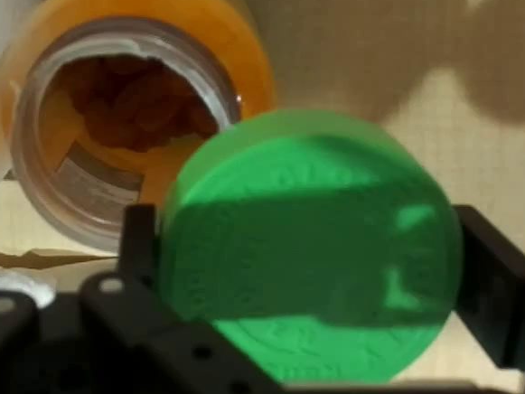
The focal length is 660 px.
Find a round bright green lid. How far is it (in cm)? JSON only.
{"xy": [310, 231], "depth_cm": 14.5}
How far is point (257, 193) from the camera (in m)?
0.14
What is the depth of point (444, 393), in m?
0.10
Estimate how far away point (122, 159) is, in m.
0.28
